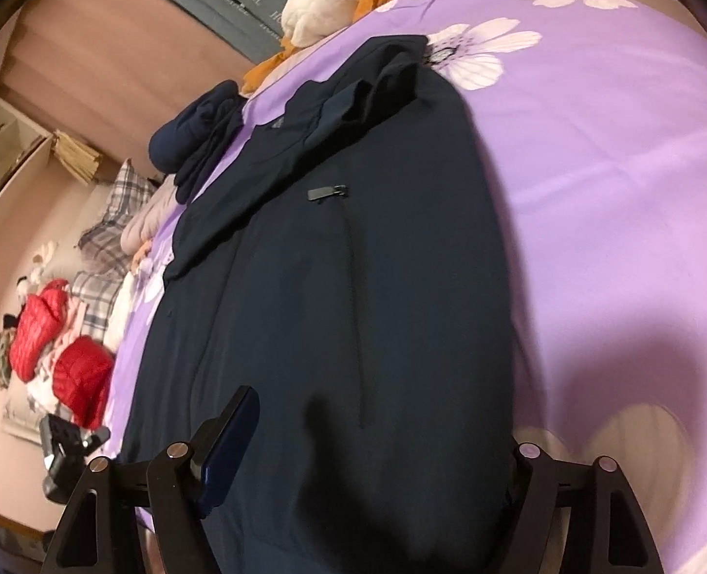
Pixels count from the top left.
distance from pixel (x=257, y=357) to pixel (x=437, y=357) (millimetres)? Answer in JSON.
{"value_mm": 125}
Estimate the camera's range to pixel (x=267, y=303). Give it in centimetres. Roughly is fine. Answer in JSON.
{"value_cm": 21}
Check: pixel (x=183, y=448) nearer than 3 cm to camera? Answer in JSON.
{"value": false}
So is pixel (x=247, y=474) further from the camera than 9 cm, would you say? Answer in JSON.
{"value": true}
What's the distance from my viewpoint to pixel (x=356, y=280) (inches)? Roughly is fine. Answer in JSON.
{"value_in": 7}
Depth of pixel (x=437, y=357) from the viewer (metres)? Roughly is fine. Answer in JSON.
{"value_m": 0.11}
